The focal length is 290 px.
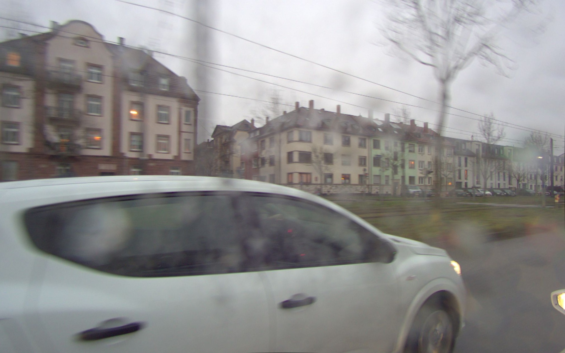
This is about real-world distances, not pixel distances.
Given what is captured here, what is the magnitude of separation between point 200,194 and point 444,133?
9138 mm

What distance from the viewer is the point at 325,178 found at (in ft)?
155

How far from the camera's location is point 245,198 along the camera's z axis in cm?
169

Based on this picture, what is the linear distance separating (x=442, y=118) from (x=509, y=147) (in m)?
91.0

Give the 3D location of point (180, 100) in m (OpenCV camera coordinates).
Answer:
(-1.69, -1.23, 4.73)

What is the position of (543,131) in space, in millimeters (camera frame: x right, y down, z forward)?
(34083, -6012, 38213)

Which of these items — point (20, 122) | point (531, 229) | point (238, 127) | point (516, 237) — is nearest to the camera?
point (516, 237)

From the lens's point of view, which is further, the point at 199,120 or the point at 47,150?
the point at 47,150

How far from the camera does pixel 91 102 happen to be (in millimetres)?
35340

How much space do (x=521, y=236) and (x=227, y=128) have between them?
2524 cm

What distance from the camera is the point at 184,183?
161 cm

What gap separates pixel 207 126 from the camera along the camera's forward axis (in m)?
4.80

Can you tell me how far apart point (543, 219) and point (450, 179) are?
6222cm

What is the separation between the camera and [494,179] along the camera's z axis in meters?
75.3

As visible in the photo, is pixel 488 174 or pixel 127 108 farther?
pixel 488 174

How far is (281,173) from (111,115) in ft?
81.6

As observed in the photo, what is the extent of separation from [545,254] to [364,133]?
47167 mm

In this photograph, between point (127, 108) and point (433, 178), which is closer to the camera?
point (433, 178)

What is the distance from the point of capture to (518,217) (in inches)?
406

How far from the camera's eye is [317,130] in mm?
46335

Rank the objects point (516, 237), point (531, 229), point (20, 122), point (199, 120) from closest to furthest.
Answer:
point (199, 120) < point (516, 237) < point (531, 229) < point (20, 122)

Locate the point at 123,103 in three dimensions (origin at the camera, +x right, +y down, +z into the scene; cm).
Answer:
(-1812, -813, 3252)

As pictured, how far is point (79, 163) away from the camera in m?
30.1
